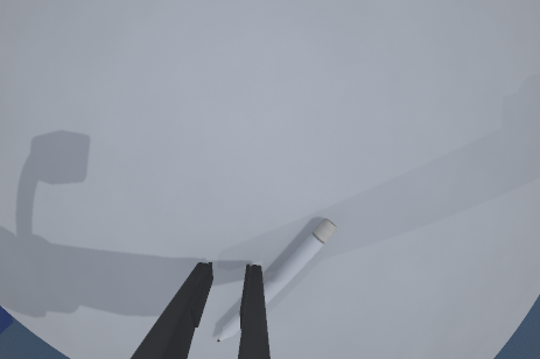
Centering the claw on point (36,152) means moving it 11.6 centimetres left and 6.3 centimetres up.
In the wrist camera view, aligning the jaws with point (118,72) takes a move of 5.2 centimetres left and 9.5 centimetres up.
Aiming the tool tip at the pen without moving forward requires 2.7 centimetres right and 0.3 centimetres up.
